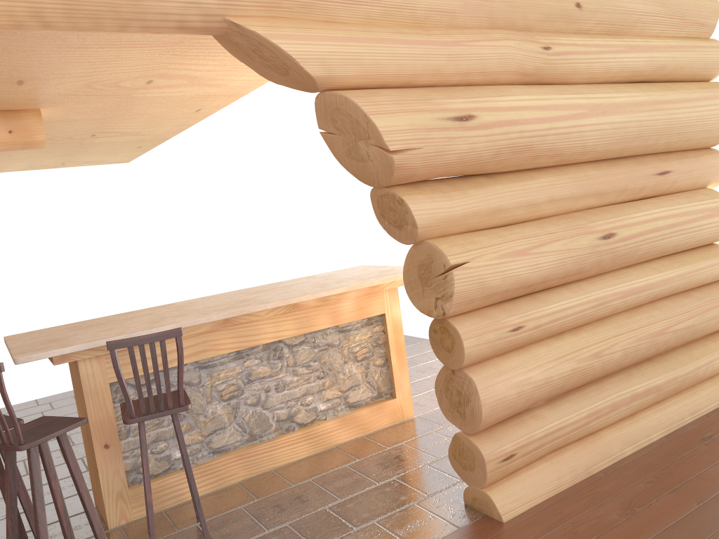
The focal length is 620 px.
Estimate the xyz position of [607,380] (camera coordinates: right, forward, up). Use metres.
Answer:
(1.70, 4.27, -0.76)

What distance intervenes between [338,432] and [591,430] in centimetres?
193

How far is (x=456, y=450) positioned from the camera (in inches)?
148

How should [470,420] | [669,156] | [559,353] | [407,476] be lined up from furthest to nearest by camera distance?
[669,156]
[407,476]
[559,353]
[470,420]

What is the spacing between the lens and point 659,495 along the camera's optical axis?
11.7 feet

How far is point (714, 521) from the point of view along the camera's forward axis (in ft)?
10.6

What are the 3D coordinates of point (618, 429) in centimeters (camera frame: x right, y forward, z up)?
(174, 418, -108)

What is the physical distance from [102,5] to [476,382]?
2.60 m

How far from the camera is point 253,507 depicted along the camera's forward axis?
13.5 feet

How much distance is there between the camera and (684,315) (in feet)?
14.9

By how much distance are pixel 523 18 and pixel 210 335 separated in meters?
2.91

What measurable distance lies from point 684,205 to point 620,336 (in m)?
1.21

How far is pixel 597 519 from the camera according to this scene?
3407mm

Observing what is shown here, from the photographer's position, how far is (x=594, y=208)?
14.0 ft

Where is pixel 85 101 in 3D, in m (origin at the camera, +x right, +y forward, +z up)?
(-2.31, 5.25, 1.42)

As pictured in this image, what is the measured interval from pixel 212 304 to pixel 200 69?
70.5 inches

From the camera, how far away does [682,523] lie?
326 centimetres

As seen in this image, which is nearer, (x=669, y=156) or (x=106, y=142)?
(x=669, y=156)

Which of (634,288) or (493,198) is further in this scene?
(634,288)

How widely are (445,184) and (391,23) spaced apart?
0.92 meters

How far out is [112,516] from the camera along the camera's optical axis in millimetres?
4072

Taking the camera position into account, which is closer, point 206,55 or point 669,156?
point 206,55

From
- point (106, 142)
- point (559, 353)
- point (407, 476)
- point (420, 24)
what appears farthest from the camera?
point (106, 142)
